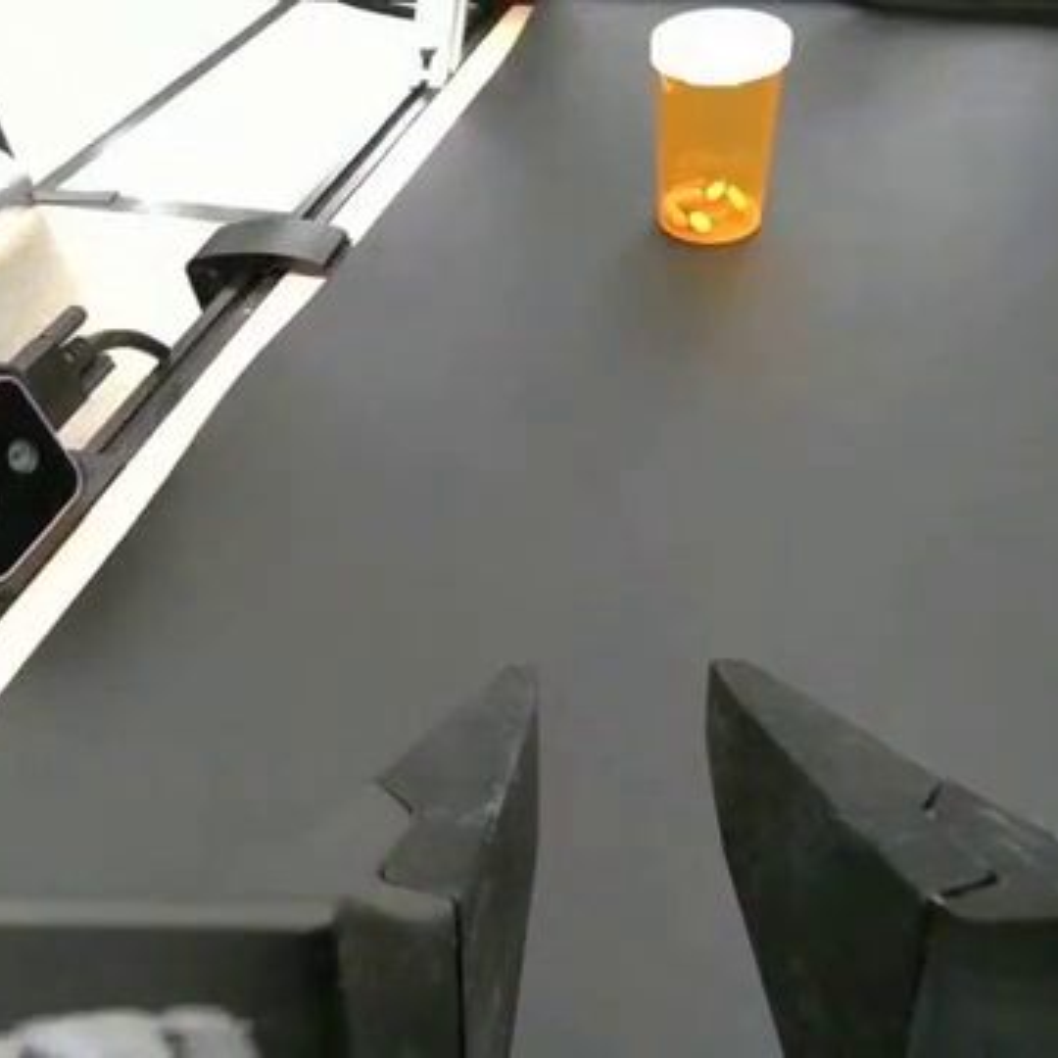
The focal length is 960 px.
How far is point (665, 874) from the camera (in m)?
0.194
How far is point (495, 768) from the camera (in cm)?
7.6
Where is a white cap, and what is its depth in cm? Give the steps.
Location: (718, 45)
Opposite edges: (650, 48), (792, 48)
Size in pixels = 792 - 650 = 142 px
True size ≈ 4.6 cm
Depth = focal length · true size / size in pixels = 960 · 4.6 / 142 = 31.1 cm
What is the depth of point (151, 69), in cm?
259.0
